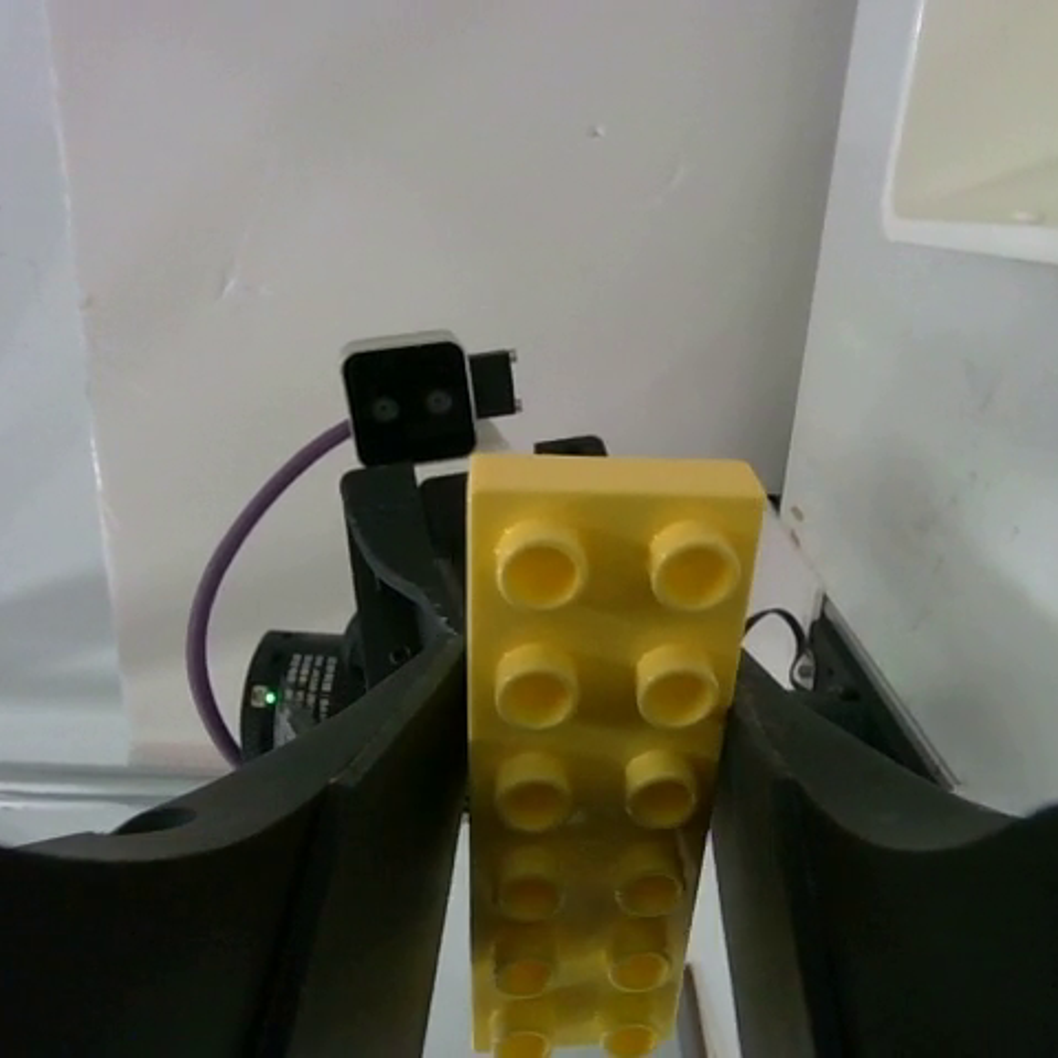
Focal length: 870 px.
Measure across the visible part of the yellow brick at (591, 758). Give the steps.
Actual size ≈ 3.2 cm
Endpoints: (471, 755), (716, 762)
Size in the image = sqrt((716 - 471)^2 + (762 - 755)^2) = 245 px
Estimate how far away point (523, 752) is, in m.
0.111
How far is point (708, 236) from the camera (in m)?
0.670
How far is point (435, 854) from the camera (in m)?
0.119
